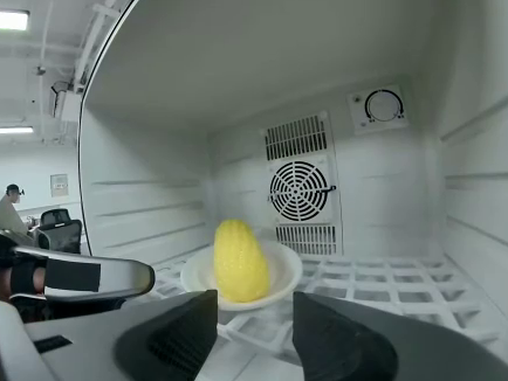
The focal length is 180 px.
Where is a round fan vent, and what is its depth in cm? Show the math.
Position in the image: (301, 189)
Endpoints: (277, 170), (319, 212)
Span in the image = √((319 - 277)² + (212 - 170)²) = 59 px
Actual span ≈ 8.3 cm
Distance from the camera = focal length × actual span / span in the image = 180 × 8.3 / 59 = 25.3 cm
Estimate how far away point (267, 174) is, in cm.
26.4
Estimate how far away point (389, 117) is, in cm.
16.8
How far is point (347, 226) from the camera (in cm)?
21.1
